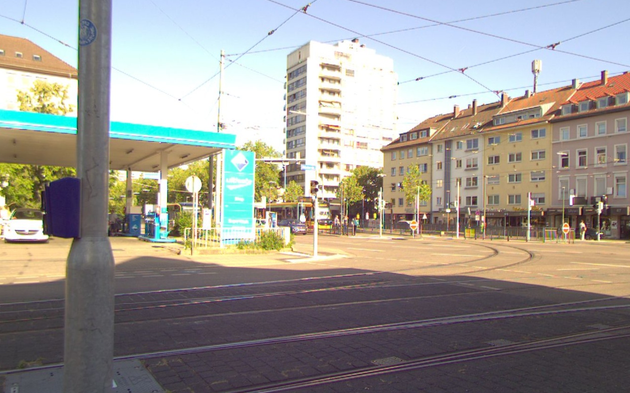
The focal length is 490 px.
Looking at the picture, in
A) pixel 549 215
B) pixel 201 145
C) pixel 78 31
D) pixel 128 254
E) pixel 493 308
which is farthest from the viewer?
pixel 549 215

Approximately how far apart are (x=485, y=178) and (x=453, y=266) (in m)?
62.6

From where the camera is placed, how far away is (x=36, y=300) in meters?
7.41

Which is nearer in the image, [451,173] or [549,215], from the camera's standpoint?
[549,215]

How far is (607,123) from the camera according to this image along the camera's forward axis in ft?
191

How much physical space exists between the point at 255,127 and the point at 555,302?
2701 cm

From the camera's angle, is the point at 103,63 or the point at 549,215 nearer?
the point at 103,63

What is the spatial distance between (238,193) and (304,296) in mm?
12042

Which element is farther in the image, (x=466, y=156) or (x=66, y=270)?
(x=466, y=156)

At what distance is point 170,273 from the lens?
11664mm

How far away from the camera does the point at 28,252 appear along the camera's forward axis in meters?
16.2

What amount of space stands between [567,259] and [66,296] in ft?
50.5

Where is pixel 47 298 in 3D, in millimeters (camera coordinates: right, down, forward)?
(-4212, 1551, 7644)

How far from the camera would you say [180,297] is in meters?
8.09

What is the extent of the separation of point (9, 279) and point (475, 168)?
70.8m

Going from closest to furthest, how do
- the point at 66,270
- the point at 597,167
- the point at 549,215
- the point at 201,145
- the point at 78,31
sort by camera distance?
the point at 78,31 < the point at 66,270 < the point at 201,145 < the point at 597,167 < the point at 549,215

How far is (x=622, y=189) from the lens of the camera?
56506mm

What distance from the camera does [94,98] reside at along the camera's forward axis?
5.48 ft

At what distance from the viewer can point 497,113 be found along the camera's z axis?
71.8 metres

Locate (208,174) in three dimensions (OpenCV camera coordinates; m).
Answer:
(-7.37, -1.43, 33.84)

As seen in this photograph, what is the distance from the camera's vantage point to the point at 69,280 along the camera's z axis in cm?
1020

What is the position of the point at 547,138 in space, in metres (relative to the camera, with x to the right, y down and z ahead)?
(29.98, -7.12, 64.63)

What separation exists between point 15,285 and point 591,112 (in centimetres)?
6472
